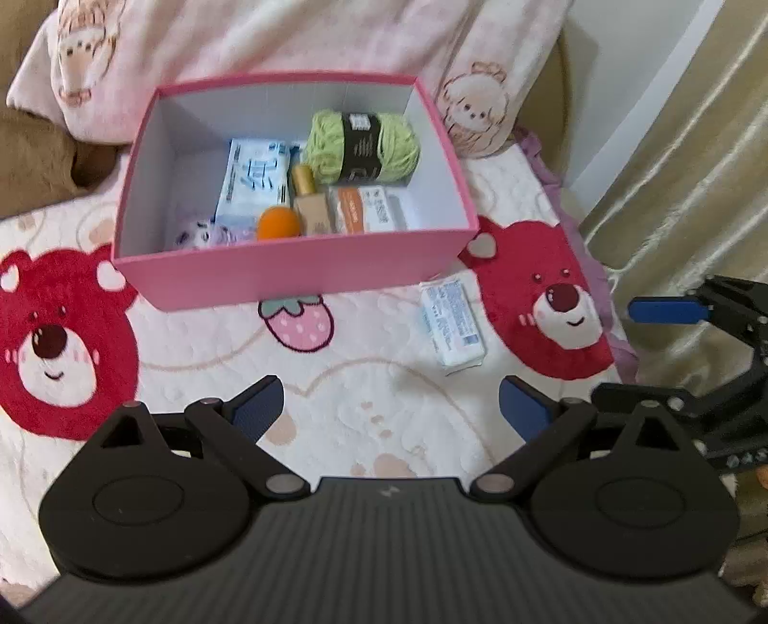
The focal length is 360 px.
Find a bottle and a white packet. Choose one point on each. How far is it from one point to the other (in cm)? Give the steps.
Bottle: at (310, 204), depth ≈ 33.1 cm
White packet: at (449, 319), depth ≈ 33.0 cm
Gap across the image ≈ 17.0 cm
Depth gap = 33.1 − 33.0 = 0.1 cm
Distance = √(gap across the image² + depth gap²) = √(17.0² + 0.1²) = 17.0 cm
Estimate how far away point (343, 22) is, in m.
0.293
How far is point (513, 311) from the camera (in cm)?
36.7
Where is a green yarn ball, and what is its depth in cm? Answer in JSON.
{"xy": [398, 144], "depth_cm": 34.4}
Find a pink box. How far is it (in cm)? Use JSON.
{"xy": [180, 152], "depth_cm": 34.7}
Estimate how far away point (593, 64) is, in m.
0.546
